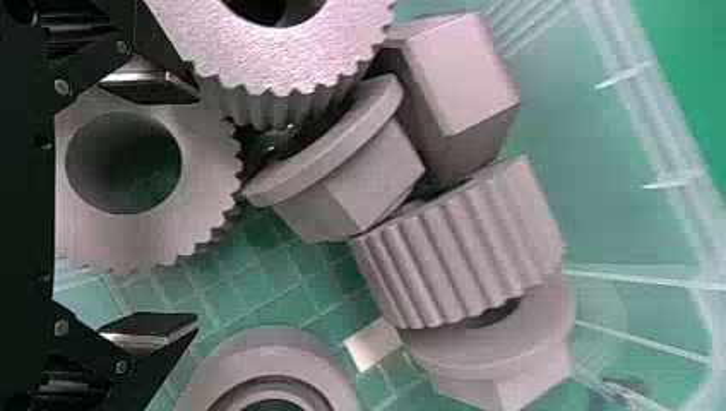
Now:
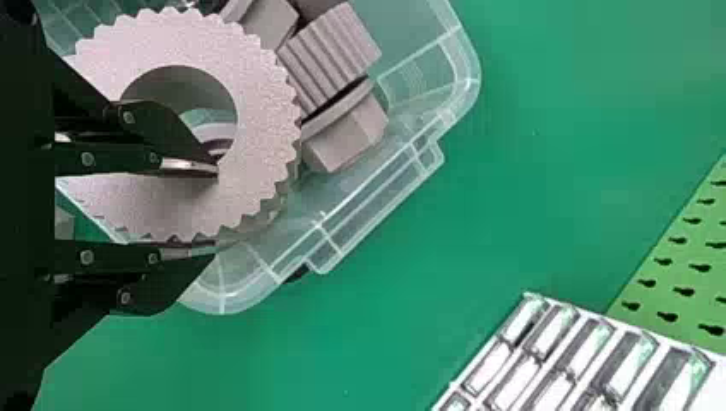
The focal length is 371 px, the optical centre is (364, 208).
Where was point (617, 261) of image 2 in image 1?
out of view
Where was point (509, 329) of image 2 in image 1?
out of view
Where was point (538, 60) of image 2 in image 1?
out of view
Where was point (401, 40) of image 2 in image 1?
[595, 248]
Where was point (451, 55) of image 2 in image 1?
[715, 317]
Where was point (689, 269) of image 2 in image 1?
out of view
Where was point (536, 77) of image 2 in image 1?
out of view
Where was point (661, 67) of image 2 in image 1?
out of view
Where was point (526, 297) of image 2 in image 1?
out of view
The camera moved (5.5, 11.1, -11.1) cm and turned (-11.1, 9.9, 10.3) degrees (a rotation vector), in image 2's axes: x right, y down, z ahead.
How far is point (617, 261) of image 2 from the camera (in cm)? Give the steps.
In image 1: out of view, so can't triangulate
Depth ≈ 59.0 cm
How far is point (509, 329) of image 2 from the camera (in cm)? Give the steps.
In image 1: out of view, so can't triangulate
Depth ≈ 46.3 cm
